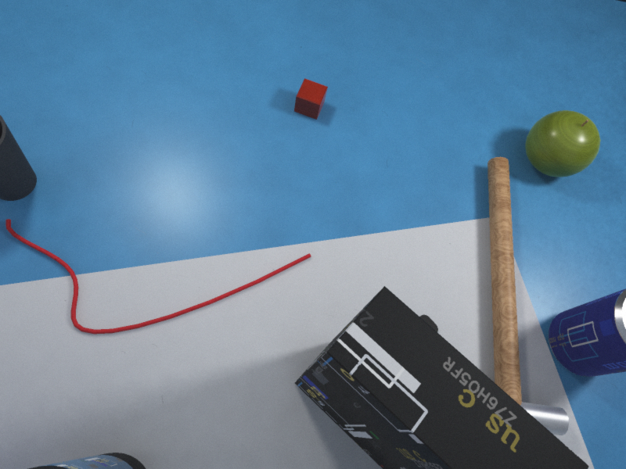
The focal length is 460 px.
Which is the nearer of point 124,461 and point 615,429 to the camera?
point 124,461

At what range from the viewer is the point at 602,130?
0.646m

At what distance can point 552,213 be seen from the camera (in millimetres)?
580

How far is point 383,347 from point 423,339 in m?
0.026

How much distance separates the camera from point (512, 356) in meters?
0.472

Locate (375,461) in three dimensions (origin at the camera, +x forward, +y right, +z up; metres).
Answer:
(0.436, 0.060, -0.217)

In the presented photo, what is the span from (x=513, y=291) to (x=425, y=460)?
0.922ft

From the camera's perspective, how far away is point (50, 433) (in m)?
0.415

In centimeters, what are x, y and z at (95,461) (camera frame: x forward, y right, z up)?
(33.1, -15.8, -16.5)

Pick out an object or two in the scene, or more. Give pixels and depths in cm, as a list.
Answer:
- hammer (508, 299): 49.7 cm
- cube (310, 98): 56.2 cm
- box (422, 399): 26.3 cm

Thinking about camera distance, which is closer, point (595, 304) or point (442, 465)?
point (442, 465)

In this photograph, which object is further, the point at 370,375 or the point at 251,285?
the point at 251,285

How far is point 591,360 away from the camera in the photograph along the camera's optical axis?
0.457 m

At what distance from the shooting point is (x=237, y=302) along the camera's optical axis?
0.484m

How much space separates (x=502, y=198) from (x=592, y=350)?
192 millimetres

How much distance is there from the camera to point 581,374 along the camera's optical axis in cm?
49.2

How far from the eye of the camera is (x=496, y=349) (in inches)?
19.05

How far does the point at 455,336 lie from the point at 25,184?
0.492 m
